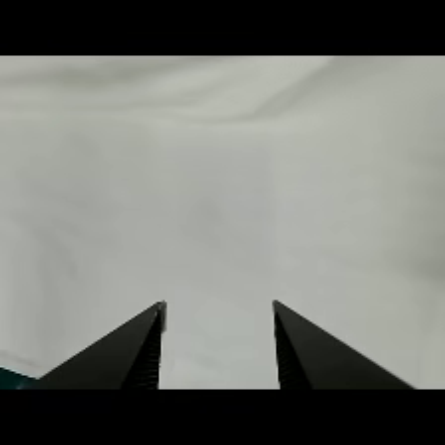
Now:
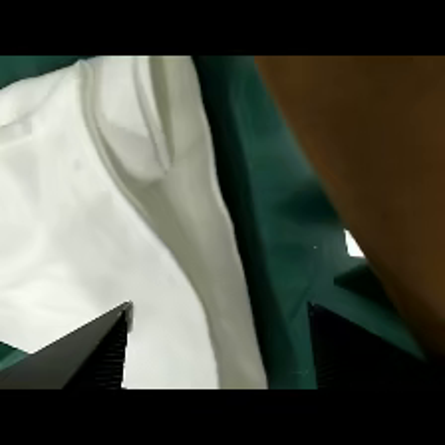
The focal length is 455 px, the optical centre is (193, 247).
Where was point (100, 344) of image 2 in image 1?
on the gripper
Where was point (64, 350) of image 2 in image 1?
on the gripper
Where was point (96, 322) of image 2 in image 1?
on the gripper
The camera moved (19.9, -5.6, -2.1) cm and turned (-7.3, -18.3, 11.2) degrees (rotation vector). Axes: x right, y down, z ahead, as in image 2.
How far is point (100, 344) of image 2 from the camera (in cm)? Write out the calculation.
Same point in image 1: it moves with the camera, so can't triangulate
Estimated depth ≈ 12.8 cm
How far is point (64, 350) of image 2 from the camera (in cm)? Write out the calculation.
Same point in image 1: it moves with the camera, so can't triangulate
Estimated depth ≈ 12.0 cm
